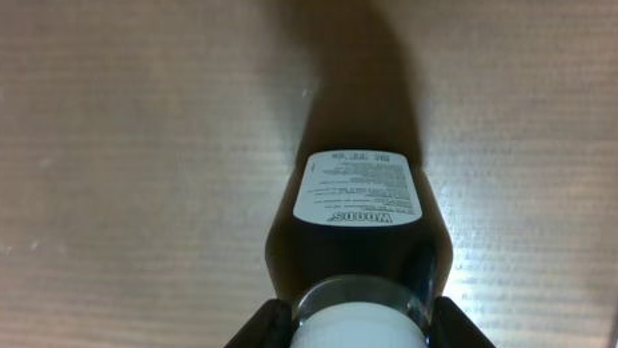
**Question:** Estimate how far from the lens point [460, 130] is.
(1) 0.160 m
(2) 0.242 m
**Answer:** (1)

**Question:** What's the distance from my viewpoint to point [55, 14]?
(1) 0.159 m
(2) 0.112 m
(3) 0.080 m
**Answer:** (1)

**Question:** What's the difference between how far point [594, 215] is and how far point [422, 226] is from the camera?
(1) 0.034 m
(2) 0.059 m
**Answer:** (2)

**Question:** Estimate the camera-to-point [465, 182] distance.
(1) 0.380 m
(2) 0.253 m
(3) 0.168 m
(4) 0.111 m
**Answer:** (3)

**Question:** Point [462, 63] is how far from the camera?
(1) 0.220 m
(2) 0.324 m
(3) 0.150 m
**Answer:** (3)

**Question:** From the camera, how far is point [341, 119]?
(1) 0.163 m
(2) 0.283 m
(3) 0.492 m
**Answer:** (1)

